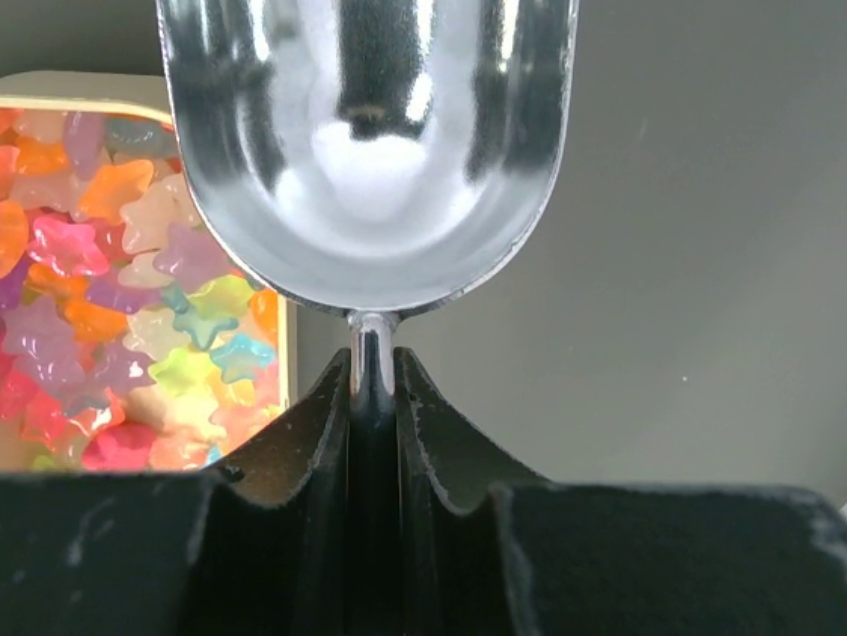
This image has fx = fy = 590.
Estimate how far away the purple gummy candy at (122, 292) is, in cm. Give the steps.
Physical size ≈ 1.8 cm
Endpoints: (91, 281), (153, 304)
Size in the image = √((153 − 91)² + (304 − 281)²) = 66 px
Depth = focal length × physical size ÷ size in the image = 590 × 1.8 ÷ 66 = 16.1 cm
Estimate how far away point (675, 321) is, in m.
0.217
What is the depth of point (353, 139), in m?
0.098
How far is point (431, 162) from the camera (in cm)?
10.0
